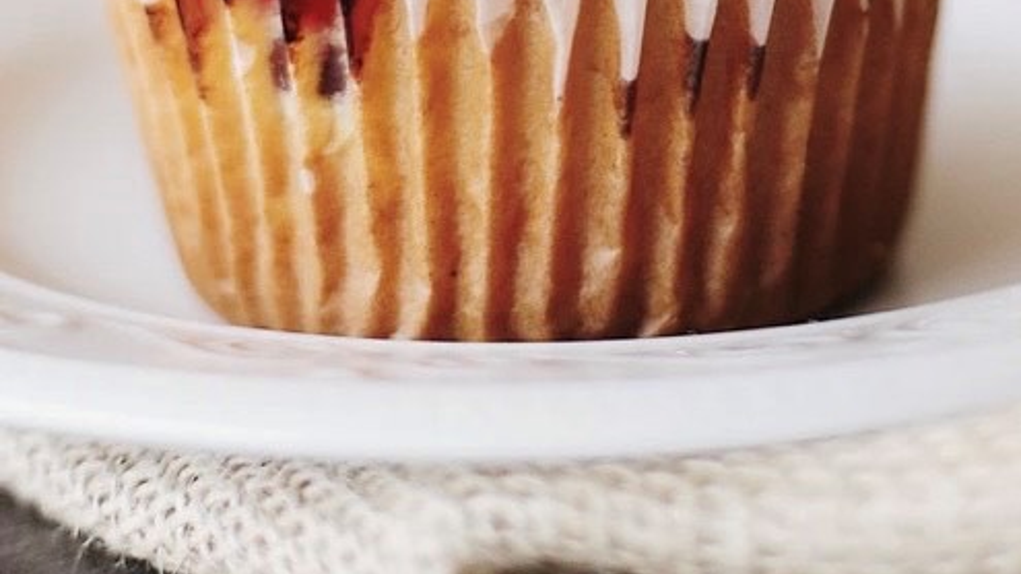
* **viewer distance to the white paper cupcake liner seen at (510, 34):** 23 cm
